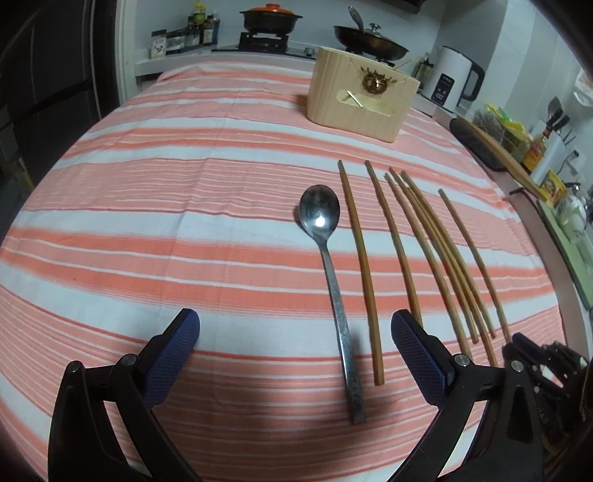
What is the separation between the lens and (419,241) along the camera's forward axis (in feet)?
0.665

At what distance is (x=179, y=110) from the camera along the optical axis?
0.292 meters

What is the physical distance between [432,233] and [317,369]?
0.592ft

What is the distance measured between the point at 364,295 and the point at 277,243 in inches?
2.96

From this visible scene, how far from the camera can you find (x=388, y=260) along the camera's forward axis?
180mm

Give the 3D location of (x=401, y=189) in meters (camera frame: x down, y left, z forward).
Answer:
(-0.068, -0.131, 0.254)

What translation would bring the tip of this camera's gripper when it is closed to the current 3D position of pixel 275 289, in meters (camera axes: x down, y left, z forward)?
(-0.006, 0.012, 0.018)

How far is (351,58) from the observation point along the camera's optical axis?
0.759 feet

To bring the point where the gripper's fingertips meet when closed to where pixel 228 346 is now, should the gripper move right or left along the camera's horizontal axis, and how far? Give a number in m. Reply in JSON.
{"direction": "left", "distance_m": 0.038}

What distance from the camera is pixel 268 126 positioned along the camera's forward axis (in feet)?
0.939

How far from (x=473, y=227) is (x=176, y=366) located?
35.0cm

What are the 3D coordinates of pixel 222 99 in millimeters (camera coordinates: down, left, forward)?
(-261, 129, 335)

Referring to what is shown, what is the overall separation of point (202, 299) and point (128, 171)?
178mm

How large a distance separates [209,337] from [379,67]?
0.370 meters

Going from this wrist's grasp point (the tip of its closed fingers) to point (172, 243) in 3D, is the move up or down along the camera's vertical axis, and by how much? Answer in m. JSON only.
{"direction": "up", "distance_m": 0.036}

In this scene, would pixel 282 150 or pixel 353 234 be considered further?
pixel 282 150

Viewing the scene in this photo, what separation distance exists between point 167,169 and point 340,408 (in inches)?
10.00

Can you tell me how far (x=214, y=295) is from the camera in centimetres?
13.8

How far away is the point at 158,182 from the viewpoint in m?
0.189

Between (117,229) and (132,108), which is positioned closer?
(117,229)

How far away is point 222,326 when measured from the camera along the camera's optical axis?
0.127 metres

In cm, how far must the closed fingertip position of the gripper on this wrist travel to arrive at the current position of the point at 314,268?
4.1

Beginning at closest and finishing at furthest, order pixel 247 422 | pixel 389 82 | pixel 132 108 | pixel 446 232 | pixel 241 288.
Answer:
pixel 247 422
pixel 241 288
pixel 446 232
pixel 389 82
pixel 132 108

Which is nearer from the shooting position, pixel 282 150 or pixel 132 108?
pixel 282 150

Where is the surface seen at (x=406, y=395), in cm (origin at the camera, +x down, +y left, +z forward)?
(9.9, -7.4, 11.4)

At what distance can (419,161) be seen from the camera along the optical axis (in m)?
0.322

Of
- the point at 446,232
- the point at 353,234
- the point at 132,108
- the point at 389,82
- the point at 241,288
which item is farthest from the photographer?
the point at 132,108
